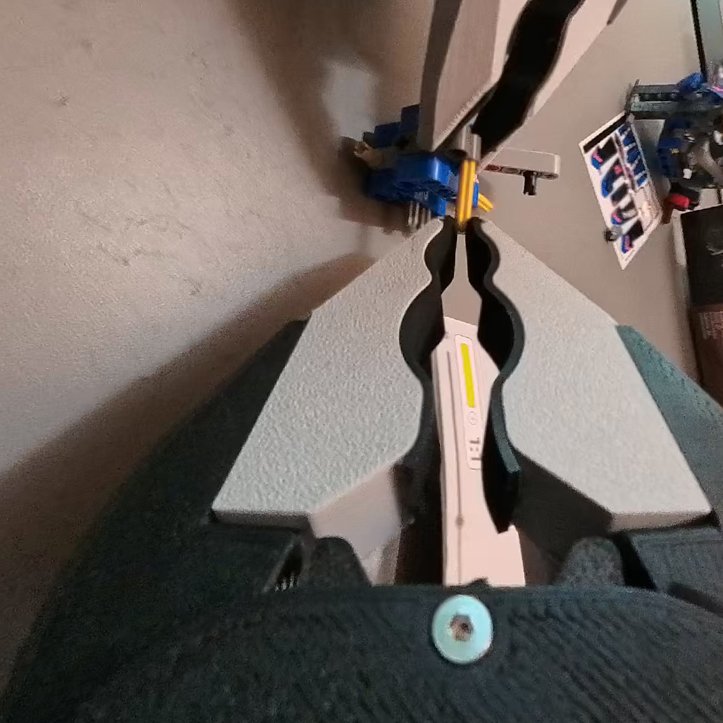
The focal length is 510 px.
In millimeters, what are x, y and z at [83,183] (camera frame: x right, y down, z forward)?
(-58, -40, 120)

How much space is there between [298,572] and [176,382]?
0.08 metres

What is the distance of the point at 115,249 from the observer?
124 mm

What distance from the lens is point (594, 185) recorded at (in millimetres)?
257

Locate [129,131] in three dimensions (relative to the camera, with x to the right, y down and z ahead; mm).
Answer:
(-52, -55, 124)

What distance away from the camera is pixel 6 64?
11.1 centimetres

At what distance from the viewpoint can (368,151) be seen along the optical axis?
0.15 meters

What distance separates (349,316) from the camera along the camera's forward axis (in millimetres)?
98

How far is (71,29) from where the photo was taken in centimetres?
11.6

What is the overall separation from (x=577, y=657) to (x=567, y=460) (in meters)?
0.03

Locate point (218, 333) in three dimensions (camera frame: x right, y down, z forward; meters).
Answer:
(-0.033, -0.009, 0.138)

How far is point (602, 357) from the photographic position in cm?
8.2

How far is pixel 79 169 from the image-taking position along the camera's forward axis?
0.391 feet

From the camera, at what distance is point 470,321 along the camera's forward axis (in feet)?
0.64
